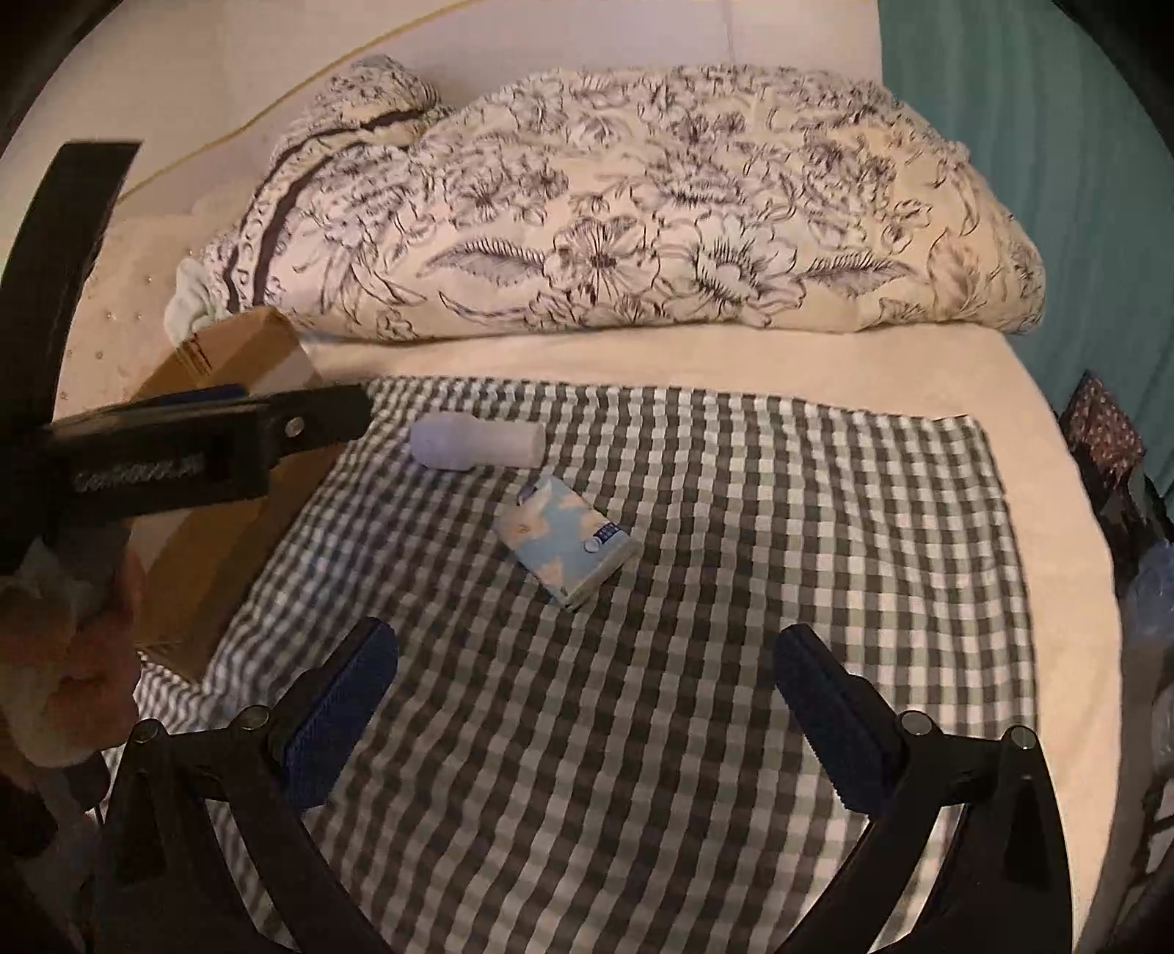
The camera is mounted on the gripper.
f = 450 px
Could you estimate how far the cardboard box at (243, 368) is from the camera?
Estimated at 25 cm.
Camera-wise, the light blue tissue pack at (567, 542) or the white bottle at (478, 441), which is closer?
the light blue tissue pack
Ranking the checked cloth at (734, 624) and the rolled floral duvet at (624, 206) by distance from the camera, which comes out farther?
It's the rolled floral duvet.
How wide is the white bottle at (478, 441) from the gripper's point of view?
Maybe 4 cm.
